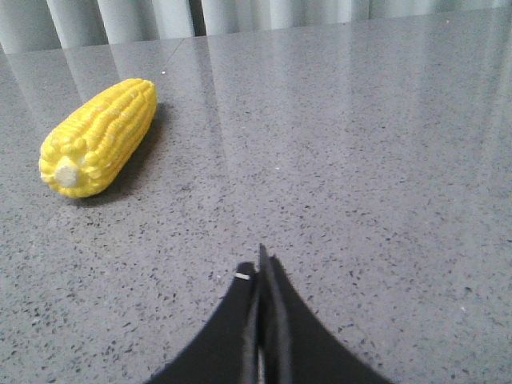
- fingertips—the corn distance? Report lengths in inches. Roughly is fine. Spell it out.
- seven inches
